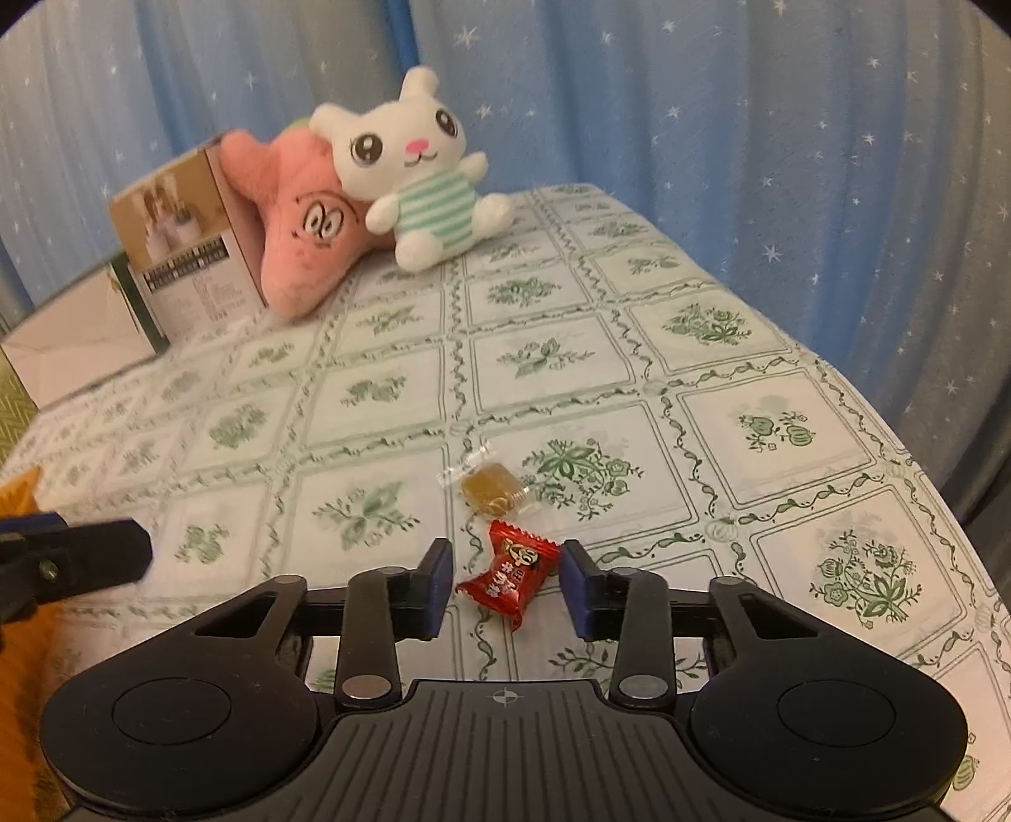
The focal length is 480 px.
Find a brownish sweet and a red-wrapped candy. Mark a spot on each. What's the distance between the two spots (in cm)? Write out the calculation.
Brownish sweet: at (493, 492), depth ≈ 19.9 cm
Red-wrapped candy: at (524, 558), depth ≈ 16.9 cm
Offset across the image ≈ 2.4 cm
Depth offset = 19.9 − 16.9 = 3.0 cm
Straight-line distance = √(offset across the image² + depth offset²) = √(2.4² + 3.0²) = 3.8 cm
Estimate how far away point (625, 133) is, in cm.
53.0
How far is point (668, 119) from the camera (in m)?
0.501
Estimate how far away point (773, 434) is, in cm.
20.4
